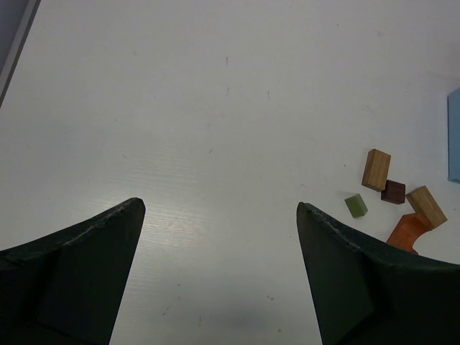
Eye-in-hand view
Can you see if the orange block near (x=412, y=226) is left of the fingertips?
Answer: no
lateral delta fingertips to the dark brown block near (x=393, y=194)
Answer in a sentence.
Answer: The TCP must translate sideways to align with the dark brown block near (x=393, y=194), by 24.6 centimeters right.
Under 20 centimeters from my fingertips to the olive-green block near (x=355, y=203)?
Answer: no
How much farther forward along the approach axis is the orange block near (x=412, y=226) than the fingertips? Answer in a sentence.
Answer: Looking down the gripper's axis, the fingertips are behind the orange block near (x=412, y=226) by 11.8 centimeters.
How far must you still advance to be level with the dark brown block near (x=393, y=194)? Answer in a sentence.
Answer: In the pointing direction, the distance still to close between the jaws and the dark brown block near (x=393, y=194) is 16.1 centimeters.
